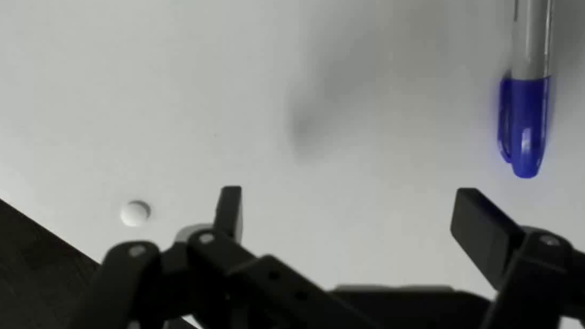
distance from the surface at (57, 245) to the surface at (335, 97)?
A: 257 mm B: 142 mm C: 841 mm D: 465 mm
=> C
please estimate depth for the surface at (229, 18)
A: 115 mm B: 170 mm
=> B
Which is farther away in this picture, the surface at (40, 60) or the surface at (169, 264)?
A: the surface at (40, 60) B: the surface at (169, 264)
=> A
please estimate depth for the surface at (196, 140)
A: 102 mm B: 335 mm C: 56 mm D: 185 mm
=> D
